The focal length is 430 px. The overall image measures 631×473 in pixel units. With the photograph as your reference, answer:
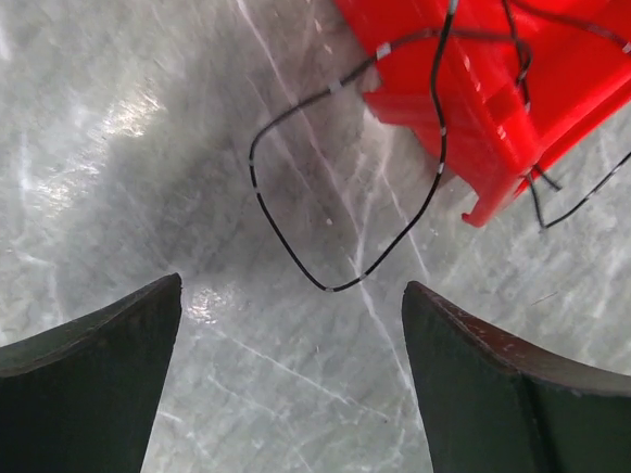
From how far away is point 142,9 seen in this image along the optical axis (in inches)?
5.57

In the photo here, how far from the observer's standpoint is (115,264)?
0.537ft

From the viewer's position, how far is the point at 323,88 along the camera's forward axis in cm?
16.3

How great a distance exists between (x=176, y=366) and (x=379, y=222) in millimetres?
108

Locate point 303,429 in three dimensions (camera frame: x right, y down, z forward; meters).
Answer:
(-0.006, 0.096, 0.209)

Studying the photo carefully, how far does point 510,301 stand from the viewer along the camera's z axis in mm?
217

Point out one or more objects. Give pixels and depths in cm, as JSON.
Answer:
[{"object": "table", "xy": [288, 356], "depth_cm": 19.5}]

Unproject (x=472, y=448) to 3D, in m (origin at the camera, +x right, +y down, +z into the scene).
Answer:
(0.032, 0.043, 0.086)

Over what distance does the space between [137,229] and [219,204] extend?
0.033 metres

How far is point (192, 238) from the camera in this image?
0.552ft

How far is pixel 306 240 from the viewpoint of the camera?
0.591 ft

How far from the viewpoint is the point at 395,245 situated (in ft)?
0.627

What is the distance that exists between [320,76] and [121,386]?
12.5 centimetres

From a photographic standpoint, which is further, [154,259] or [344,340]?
[344,340]

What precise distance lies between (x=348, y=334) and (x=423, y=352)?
78 millimetres

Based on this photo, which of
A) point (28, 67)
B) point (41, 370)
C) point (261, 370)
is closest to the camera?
point (41, 370)

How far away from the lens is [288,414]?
205mm

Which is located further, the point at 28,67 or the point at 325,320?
the point at 325,320
